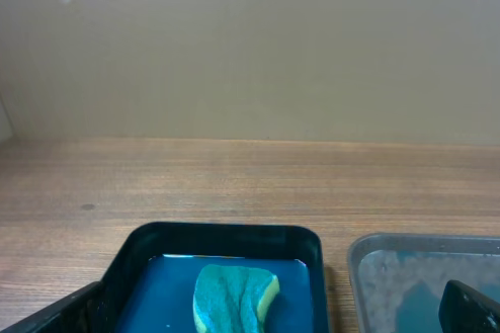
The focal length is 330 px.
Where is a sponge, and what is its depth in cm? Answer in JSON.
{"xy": [235, 292], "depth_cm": 26.9}
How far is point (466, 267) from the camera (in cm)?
33.7
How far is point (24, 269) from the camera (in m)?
0.333
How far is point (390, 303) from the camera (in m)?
0.299
